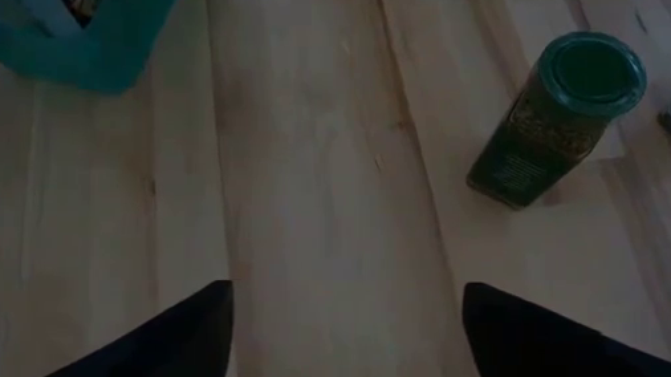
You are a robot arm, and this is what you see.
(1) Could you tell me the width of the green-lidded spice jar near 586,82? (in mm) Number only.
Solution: 42
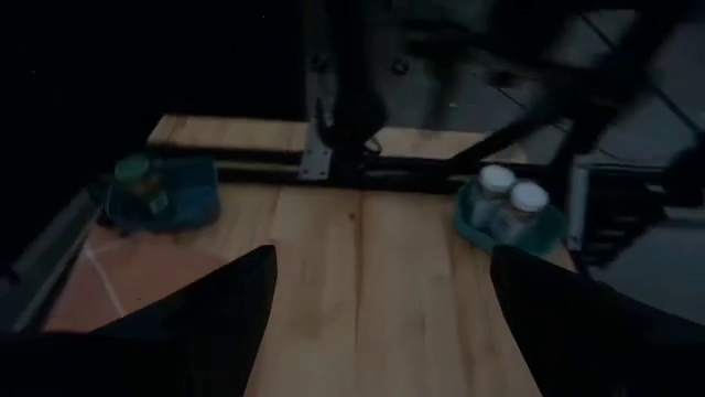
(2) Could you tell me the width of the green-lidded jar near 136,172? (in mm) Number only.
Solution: 44
